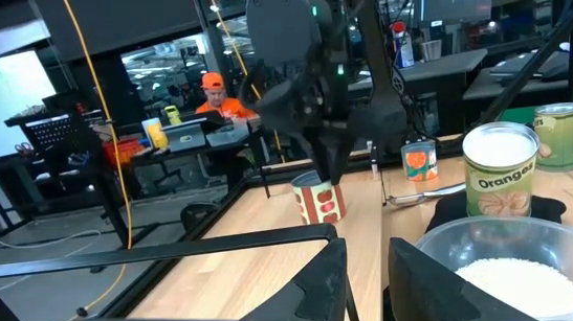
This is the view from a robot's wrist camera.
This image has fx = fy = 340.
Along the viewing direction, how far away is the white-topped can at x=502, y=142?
I'd say 33.1 centimeters.

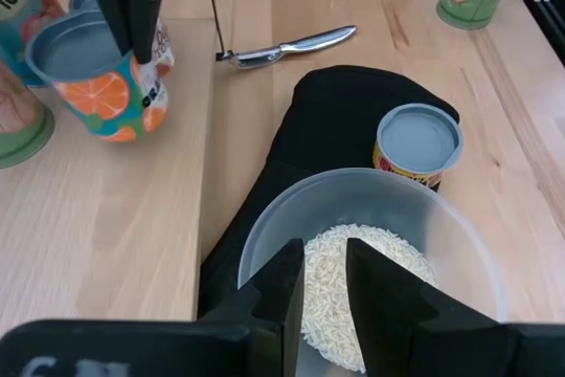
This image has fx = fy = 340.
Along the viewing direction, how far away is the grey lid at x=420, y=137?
I'd say 26.9 centimeters.

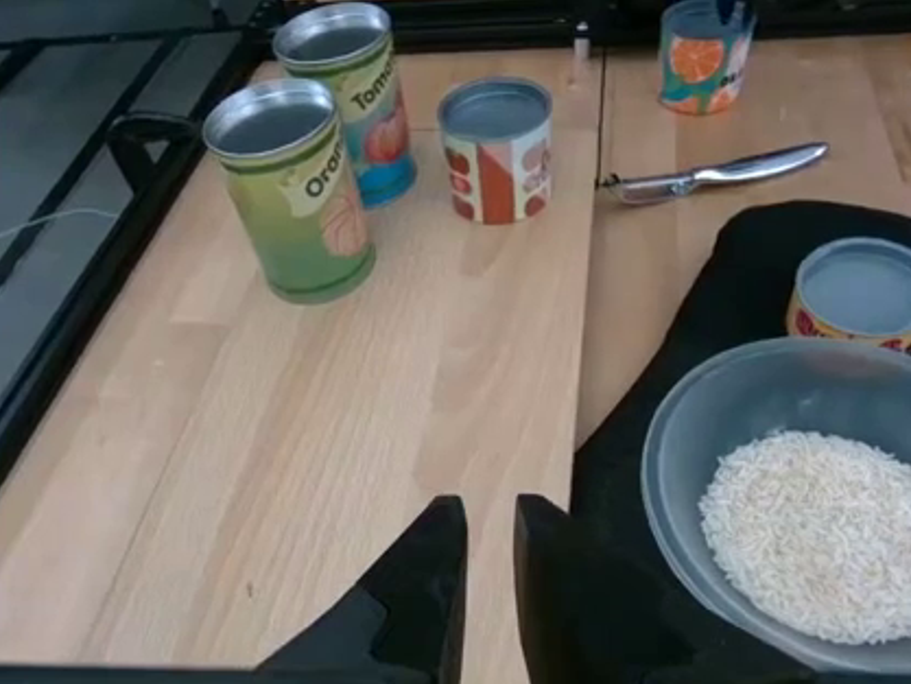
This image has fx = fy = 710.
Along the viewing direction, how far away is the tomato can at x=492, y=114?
I'd say 39.6 centimeters.

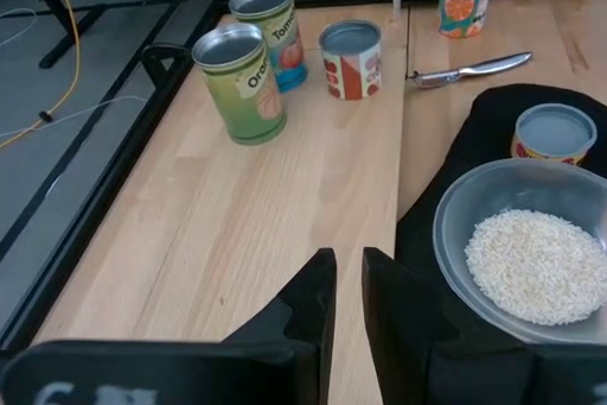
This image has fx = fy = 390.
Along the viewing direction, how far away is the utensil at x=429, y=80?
I'd say 47.4 centimeters.

